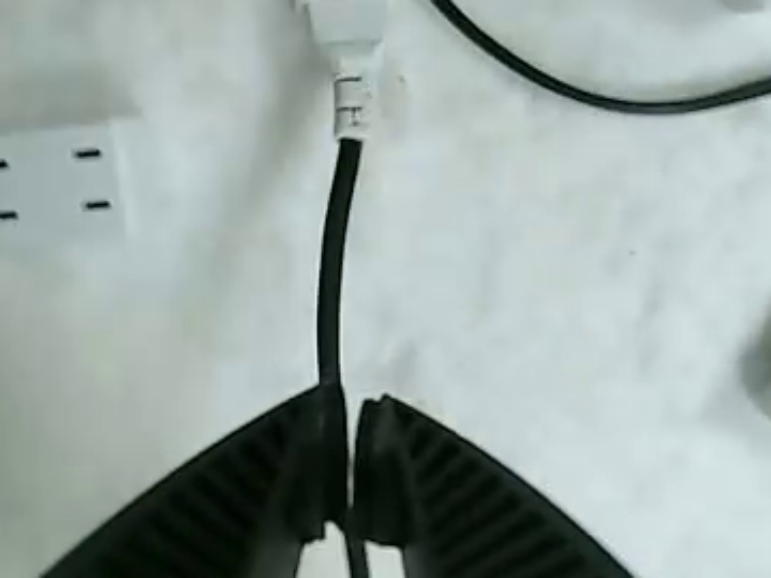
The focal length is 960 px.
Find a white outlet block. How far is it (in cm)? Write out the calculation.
Location: (48, 187)
Endpoints: (17, 133), (29, 248)
Apparent size = sqrt((29 - 17)^2 + (248 - 133)^2) = 116 px
Physical size: about 2.6 cm
Distance from the camera = focal length * physical size / apparent size = 960 * 2.6 / 116 = 21.5 cm
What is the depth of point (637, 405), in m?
0.254
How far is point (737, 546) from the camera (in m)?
0.264
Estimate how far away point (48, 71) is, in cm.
23.4
